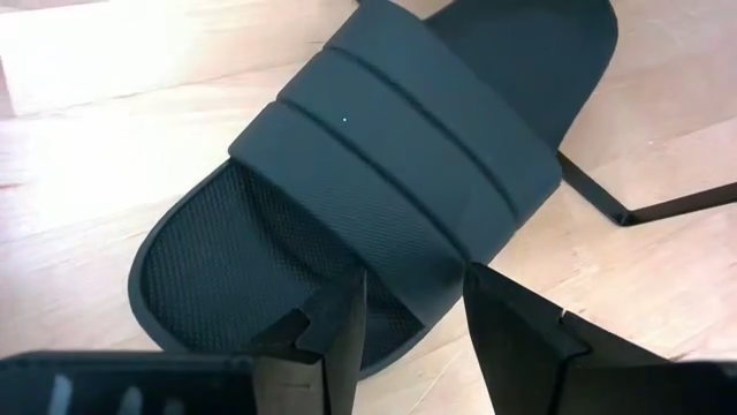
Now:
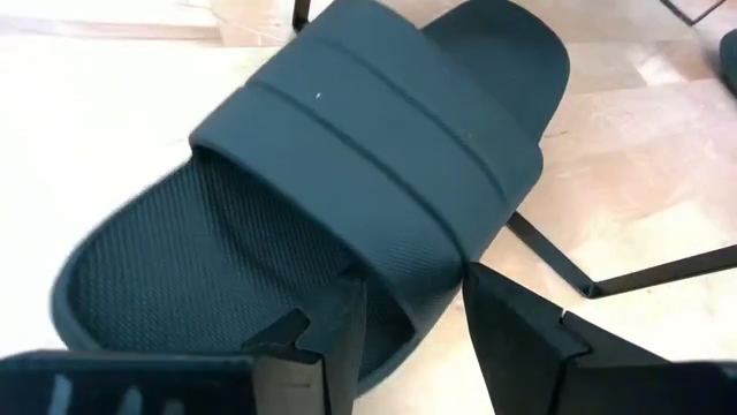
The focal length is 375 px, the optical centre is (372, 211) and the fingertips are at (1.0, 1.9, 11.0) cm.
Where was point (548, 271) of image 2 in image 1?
[577, 198]
